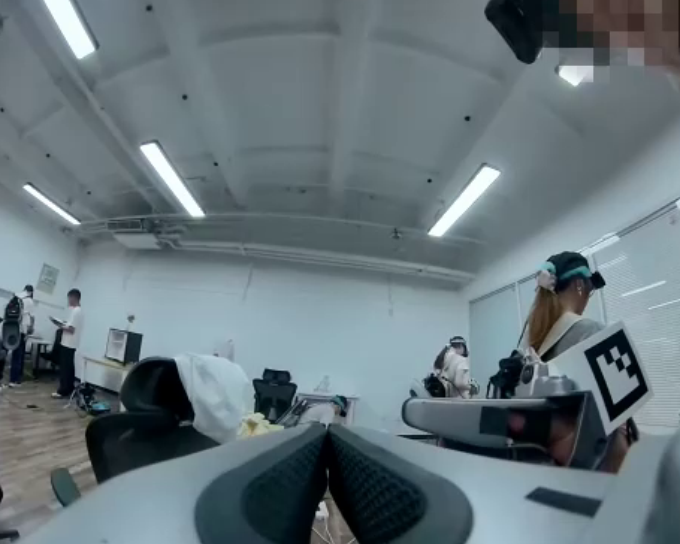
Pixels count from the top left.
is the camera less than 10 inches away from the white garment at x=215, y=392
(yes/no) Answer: No.
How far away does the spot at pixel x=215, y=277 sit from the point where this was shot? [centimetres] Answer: Approx. 390.2 centimetres.
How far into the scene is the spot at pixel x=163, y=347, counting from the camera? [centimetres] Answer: Approx. 324.8 centimetres.
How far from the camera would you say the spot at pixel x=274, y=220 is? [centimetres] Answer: Approx. 433.0 centimetres.
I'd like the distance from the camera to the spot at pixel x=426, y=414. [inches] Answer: Approx. 6.1 inches.
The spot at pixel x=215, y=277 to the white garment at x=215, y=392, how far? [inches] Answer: Approx. 156.8 inches.
